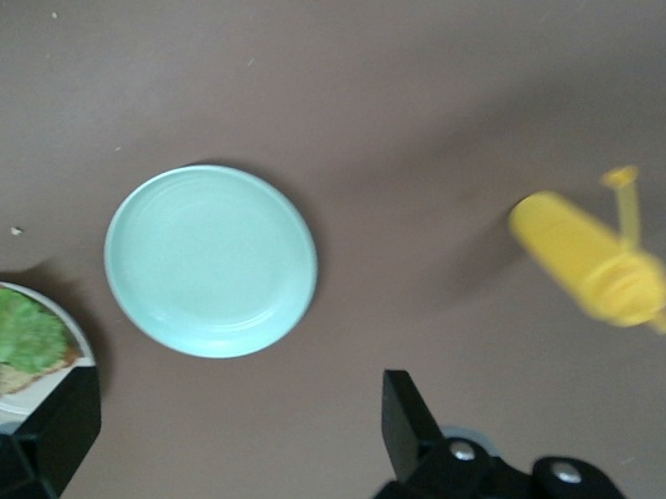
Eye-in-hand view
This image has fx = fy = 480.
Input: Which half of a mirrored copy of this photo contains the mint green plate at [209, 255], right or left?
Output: right
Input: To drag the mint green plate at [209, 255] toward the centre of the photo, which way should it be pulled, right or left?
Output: right
